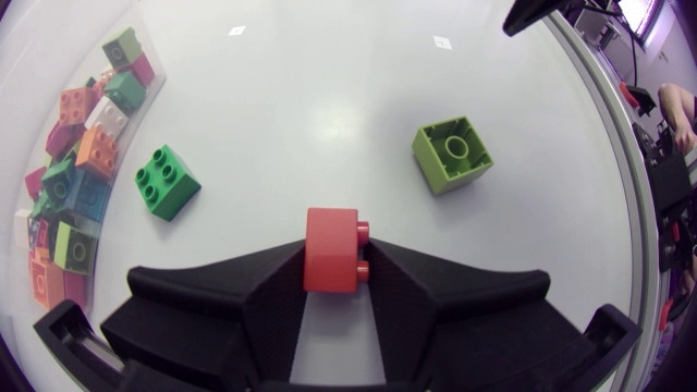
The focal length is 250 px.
[request] Is the distance from the camera to pixel (481, 169) greater than the distance to pixel (353, 138)?
1) No
2) Yes
[reply] 1
[request] what is distance of pixel (542, 212) to the camera
1) 4 centimetres
2) 7 centimetres
3) 2 centimetres
4) 12 centimetres
[reply] 4
[request] Quick one: depth of pixel (356, 347)?
1) 20 centimetres
2) 10 centimetres
3) 5 centimetres
4) 40 centimetres
[reply] 2
[request] How far is pixel (300, 186) from pixel (528, 249)?
1) 7 centimetres
2) 14 centimetres
[reply] 2
[request] How much distance separates the camera from pixel (300, 186)?
1) 5 centimetres
2) 8 centimetres
3) 13 centimetres
4) 22 centimetres
[reply] 3
[request] Could you estimate how far pixel (528, 249) is from the camera?
1) 11 centimetres
2) 24 centimetres
[reply] 1
[request] how about pixel (289, 222), is it farther than 29 centimetres from the camera
1) Yes
2) No
[reply] 2
